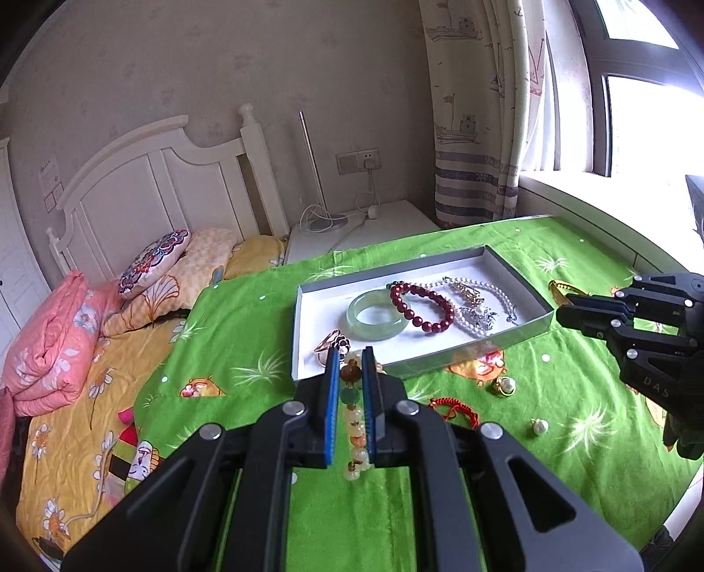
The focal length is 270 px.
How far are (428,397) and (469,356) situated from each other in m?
0.060

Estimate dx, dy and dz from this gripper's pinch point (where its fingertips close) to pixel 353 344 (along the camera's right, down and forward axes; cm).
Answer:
(0.3, 2.8, 17.4)

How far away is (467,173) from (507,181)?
0.690 feet

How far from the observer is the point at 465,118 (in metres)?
0.671

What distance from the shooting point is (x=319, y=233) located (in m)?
0.988

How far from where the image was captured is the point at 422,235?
1.641 feet

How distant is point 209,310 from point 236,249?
0.657 meters

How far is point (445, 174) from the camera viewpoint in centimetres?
81.0

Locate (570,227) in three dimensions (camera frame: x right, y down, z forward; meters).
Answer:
(0.484, -0.138, 0.441)

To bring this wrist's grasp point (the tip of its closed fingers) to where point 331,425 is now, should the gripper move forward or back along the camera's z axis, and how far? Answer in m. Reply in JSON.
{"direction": "back", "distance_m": 0.059}

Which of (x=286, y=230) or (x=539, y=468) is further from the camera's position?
(x=286, y=230)

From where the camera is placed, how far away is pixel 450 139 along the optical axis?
735 millimetres

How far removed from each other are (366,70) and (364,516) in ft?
4.042

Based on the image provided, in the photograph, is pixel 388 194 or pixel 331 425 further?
pixel 388 194

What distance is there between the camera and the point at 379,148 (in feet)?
3.313

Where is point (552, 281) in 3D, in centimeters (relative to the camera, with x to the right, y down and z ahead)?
(29.9, -1.2, 32.0)

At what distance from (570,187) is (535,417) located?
1.958 feet

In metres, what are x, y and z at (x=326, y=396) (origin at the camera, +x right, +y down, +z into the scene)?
(-0.008, 0.034, 0.083)

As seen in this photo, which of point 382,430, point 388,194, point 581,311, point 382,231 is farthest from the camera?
point 388,194

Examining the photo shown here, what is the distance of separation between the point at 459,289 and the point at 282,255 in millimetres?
722

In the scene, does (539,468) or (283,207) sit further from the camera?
(283,207)

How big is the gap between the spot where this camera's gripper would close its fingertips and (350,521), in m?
0.145

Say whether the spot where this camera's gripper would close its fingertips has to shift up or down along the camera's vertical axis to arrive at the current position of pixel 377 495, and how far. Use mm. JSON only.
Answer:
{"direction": "down", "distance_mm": 127}

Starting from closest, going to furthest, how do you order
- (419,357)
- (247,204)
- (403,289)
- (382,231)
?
1. (419,357)
2. (403,289)
3. (382,231)
4. (247,204)

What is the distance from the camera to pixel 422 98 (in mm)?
891

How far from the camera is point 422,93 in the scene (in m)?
0.878

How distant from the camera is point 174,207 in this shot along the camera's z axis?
3.178 ft
